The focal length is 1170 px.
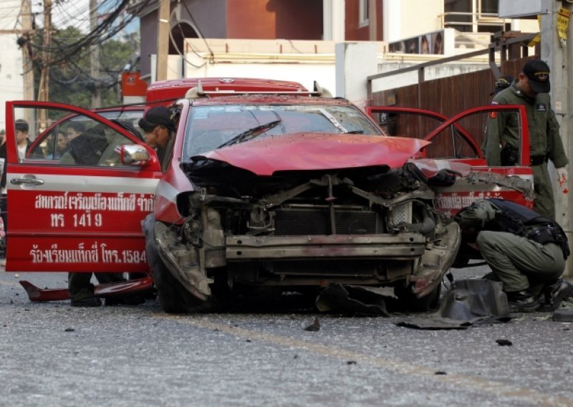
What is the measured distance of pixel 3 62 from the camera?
50.4 metres

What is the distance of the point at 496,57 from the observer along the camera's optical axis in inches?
958

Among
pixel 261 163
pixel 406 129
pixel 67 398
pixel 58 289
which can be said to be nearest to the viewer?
pixel 67 398

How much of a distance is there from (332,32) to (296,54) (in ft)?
12.0

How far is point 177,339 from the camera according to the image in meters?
6.90

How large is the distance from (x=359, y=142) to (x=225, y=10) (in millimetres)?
24982

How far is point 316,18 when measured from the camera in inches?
1324

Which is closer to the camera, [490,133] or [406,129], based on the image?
[490,133]

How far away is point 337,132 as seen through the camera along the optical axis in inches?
353

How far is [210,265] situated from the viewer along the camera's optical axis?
780cm

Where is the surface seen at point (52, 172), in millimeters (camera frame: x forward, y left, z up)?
(8922, 1790, 238)

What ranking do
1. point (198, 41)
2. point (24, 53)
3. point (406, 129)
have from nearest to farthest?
point (406, 129)
point (198, 41)
point (24, 53)

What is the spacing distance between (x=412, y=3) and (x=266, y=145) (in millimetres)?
22598

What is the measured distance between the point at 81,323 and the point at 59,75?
55.6m

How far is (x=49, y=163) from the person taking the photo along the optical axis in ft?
29.8

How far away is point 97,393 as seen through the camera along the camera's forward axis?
5125 mm

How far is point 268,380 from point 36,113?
55.0 meters

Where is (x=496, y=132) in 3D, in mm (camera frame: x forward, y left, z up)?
(10297, -1857, 630)

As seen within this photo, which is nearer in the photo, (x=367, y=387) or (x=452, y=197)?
(x=367, y=387)

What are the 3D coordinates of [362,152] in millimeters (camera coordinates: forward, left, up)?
(7801, -506, 338)

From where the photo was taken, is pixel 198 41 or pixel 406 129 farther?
pixel 198 41

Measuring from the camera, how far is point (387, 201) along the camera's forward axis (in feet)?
26.1

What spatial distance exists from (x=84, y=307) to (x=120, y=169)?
1225mm
